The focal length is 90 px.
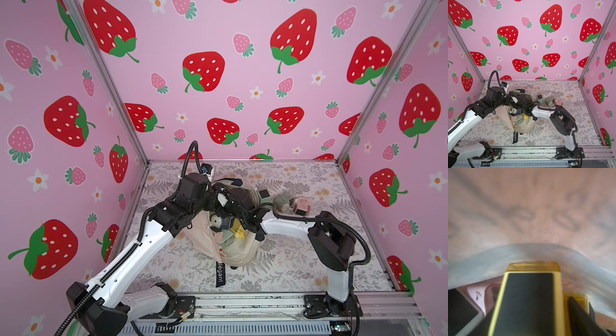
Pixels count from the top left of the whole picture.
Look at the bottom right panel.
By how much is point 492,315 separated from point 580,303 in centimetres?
10.9

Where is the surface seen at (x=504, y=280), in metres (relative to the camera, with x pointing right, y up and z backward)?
(-0.022, -0.022, -0.078)

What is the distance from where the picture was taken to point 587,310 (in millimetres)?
119

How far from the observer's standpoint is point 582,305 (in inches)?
4.78

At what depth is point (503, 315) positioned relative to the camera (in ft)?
0.22

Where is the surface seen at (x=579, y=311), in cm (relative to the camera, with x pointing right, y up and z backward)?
(3.7, -4.4, -7.3)

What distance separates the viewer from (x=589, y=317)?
0.07 meters

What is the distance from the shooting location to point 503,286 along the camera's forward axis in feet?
0.25

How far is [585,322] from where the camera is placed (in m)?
0.06

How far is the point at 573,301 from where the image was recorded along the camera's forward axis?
0.278 ft

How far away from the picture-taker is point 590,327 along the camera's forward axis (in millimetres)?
59

